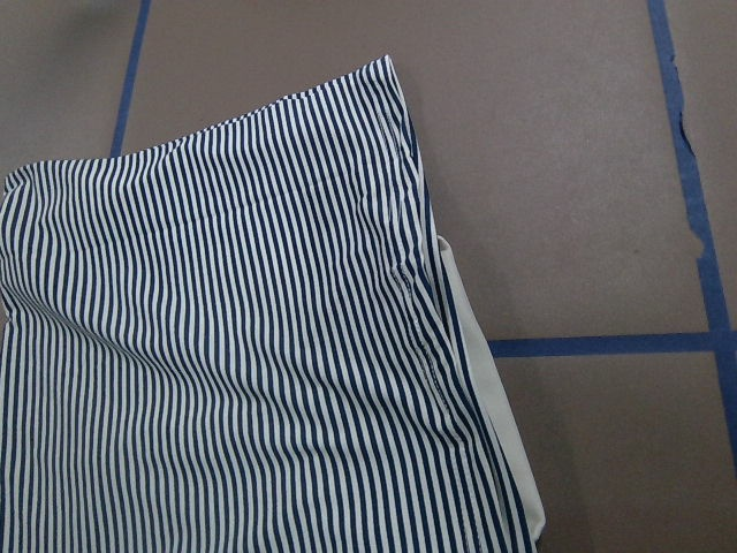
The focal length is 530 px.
Prompt: Give the depth of the shirt at (229, 346) relative to the camera. (Unit: cm)
Response: 32.7

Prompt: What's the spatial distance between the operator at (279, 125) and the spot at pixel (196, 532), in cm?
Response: Operator not found

